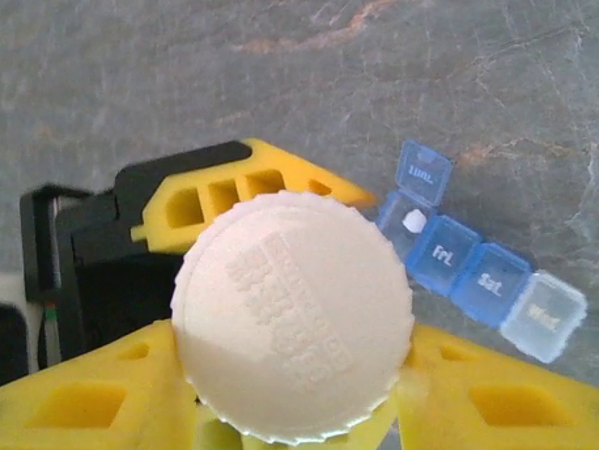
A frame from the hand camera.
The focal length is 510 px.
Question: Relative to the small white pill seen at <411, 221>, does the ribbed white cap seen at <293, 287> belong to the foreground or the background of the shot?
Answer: the foreground

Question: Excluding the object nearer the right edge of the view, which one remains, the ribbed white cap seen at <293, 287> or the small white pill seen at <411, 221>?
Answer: the ribbed white cap

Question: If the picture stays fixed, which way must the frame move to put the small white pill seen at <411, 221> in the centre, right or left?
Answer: right

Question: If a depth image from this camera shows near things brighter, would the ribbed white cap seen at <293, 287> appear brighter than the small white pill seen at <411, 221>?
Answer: yes

